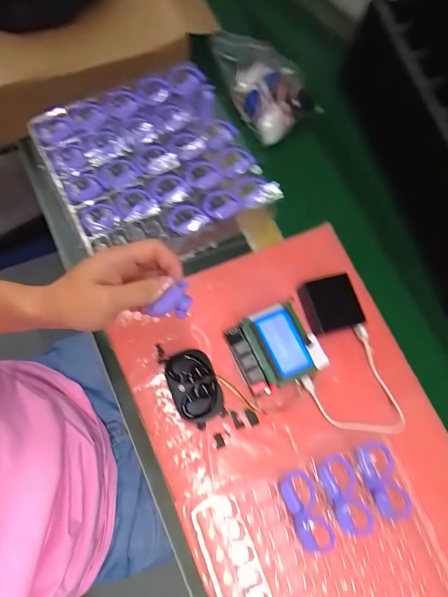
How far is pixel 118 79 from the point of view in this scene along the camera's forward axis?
0.505 m

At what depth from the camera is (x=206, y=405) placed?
1.308 ft

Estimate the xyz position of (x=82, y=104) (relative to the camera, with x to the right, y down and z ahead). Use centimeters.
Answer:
(-18.7, -24.6, 48.3)

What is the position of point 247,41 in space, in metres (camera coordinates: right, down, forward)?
(0.029, -0.365, 0.576)

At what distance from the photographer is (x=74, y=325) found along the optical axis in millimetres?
321

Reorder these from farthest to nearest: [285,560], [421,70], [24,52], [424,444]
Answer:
[421,70] → [24,52] → [424,444] → [285,560]

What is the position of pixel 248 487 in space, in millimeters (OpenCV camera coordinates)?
(28, 220, 378)

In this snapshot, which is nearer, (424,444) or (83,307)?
(83,307)

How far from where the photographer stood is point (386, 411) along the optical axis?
432 millimetres

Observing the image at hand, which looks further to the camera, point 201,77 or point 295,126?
point 295,126

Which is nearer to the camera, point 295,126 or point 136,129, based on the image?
point 136,129

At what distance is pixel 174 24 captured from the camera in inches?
24.72

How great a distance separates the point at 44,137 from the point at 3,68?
0.112 metres

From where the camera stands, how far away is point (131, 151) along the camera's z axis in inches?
18.69

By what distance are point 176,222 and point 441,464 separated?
0.442 meters

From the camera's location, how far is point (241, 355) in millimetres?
419

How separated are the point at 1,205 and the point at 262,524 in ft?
3.329

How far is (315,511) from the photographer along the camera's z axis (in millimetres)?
369

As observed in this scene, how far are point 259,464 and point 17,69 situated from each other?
1.953ft

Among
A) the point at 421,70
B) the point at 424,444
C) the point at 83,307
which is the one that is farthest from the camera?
the point at 421,70

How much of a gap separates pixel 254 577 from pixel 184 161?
1.644 feet

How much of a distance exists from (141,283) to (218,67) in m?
0.394

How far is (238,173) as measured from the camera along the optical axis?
488 millimetres
